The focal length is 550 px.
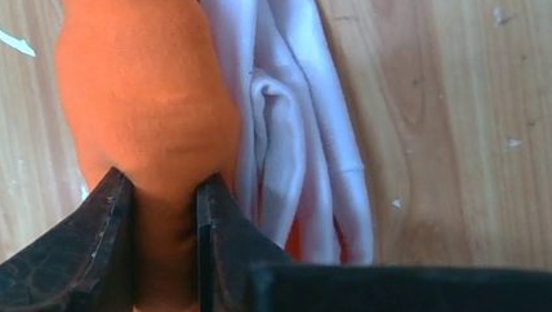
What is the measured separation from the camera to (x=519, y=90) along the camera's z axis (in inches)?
4.96

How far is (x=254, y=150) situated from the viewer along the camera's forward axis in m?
0.140

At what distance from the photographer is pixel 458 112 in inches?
5.25

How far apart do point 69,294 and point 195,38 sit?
76mm

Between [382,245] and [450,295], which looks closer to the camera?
[450,295]

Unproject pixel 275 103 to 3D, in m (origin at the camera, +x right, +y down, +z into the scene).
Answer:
(-0.001, -0.013, 0.139)

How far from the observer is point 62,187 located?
8.39 inches

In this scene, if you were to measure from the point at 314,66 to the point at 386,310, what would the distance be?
0.112m

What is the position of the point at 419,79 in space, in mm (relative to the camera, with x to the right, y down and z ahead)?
(33, -18, 135)

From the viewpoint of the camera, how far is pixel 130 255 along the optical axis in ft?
0.360

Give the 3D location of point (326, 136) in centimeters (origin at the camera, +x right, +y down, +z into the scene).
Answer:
(1.2, -0.5, 14.3)

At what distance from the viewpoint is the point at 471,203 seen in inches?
5.39

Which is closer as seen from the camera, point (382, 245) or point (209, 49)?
point (209, 49)

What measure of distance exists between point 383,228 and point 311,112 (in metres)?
0.036

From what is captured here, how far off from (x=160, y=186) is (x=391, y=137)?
2.29 inches

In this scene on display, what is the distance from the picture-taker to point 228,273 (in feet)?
0.260

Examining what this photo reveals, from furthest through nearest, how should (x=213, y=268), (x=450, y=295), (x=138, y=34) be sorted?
(x=138, y=34), (x=213, y=268), (x=450, y=295)

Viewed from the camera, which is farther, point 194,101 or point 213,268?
point 194,101

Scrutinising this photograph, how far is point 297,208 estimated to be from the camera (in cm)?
14.2

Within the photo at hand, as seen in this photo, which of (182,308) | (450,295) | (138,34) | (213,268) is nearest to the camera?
(450,295)

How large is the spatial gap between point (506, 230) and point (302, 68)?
0.060 metres

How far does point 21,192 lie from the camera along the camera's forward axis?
229 millimetres
